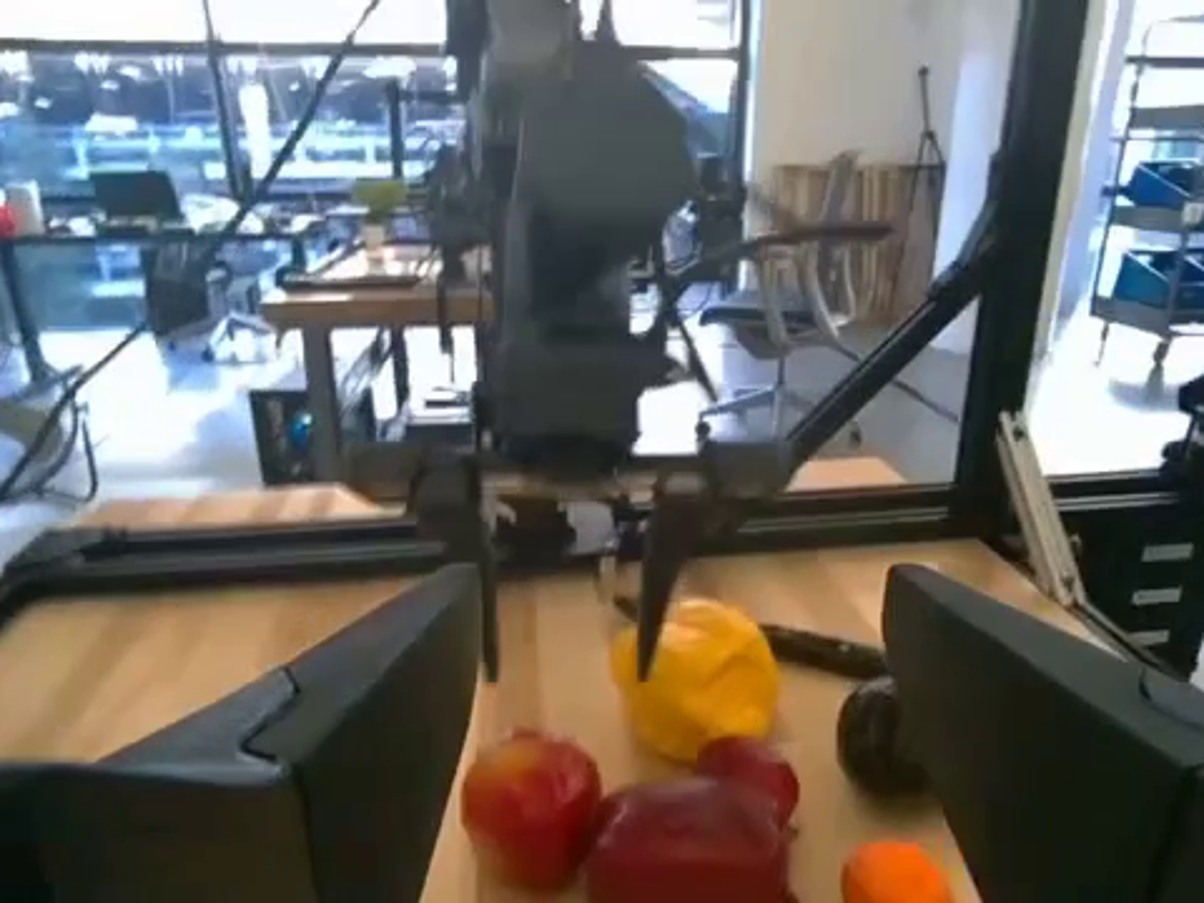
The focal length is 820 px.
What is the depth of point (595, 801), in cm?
34.6
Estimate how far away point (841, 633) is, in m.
0.53
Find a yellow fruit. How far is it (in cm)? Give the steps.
Position in the image: (703, 701)
Edges: (624, 706), (767, 652)
Size in the image = sqrt((767 - 624)**2 + (706 - 652)**2) = 153 px
Real size ~ 7.9 cm
Distance = focal length * real size / size in the image = 820 * 7.9 / 153 = 42.3 cm
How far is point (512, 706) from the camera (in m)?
0.47
